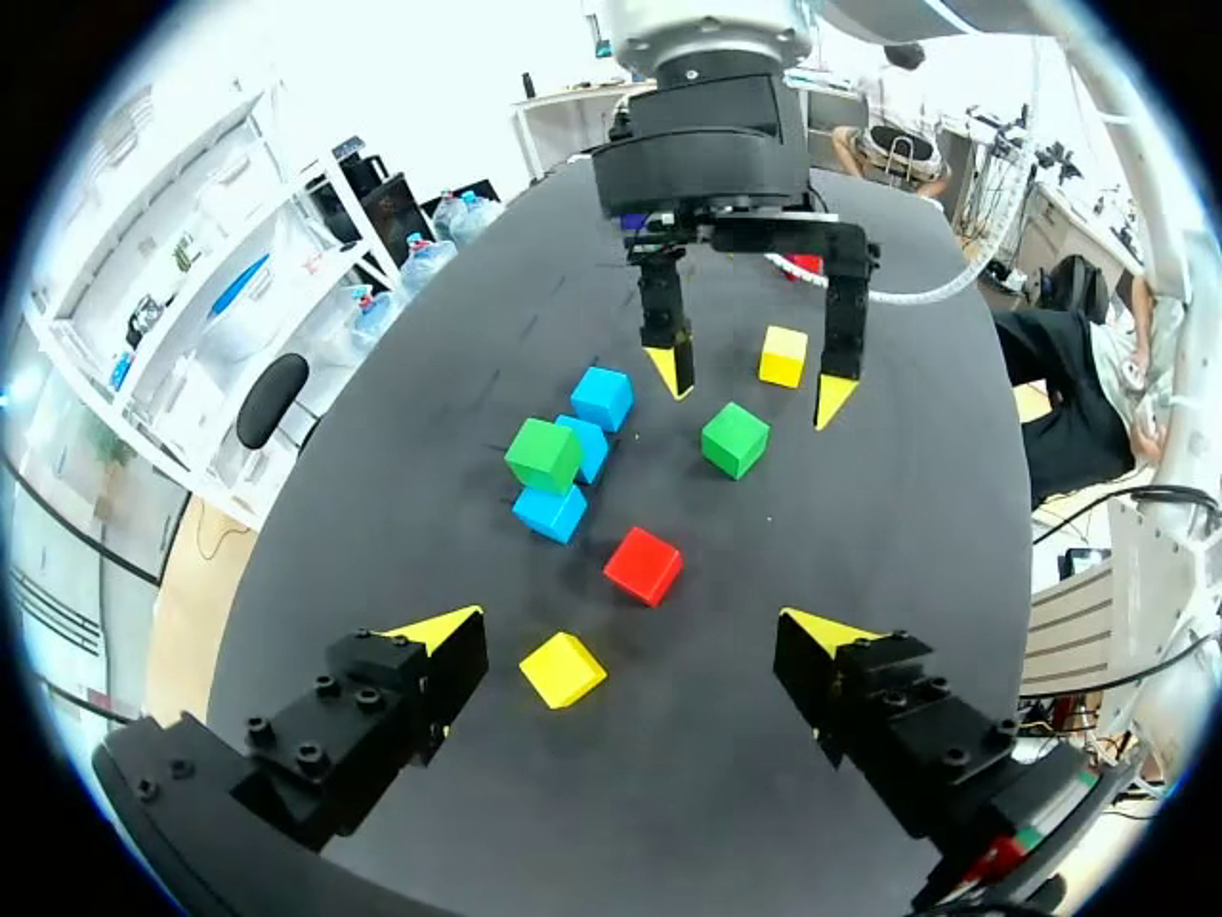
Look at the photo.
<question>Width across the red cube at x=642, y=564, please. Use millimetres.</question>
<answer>That'd be about 33 mm.</answer>
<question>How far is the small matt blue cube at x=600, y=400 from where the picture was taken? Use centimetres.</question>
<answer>I'd say 26.0 cm.</answer>
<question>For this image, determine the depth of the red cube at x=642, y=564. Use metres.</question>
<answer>Roughly 0.205 m.</answer>
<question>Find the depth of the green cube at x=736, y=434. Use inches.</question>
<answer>Looks like 9.1 in.</answer>
